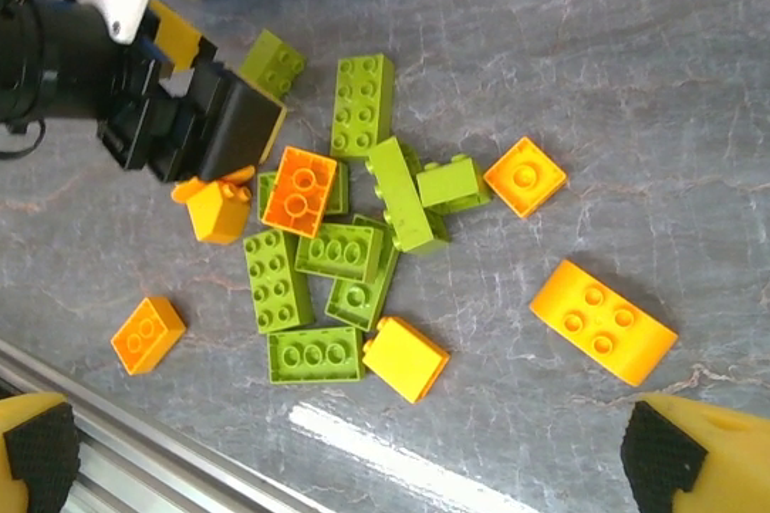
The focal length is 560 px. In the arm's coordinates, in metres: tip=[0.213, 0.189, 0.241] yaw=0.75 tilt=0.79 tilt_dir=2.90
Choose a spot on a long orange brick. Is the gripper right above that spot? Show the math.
Long orange brick: at (601, 321)
Spot straight below the gripper: (556, 345)
Error right in the picture ≈ 0.024 m
Error up in the picture ≈ 0.013 m
Picture right, in the arm's axes = (cos(yaw), sin(yaw)) = (cos(0.75), sin(0.75)) = (0.732, 0.682)
Picture up, in the arm's axes = (-sin(yaw), cos(yaw)) = (-0.682, 0.732)
Move = error right · picture right + error up · picture up = 0.024 · (0.732, 0.682) + 0.013 · (-0.682, 0.732) = (0.009, 0.026) m
Target = tip + move = (0.213, 0.189) + (0.009, 0.026) = (0.222, 0.215) m
Length of the move = √(0.009² + 0.026²) = 0.028 m
Lined up (within 0.02 m)? 0.028 ≥ 0.02, so no
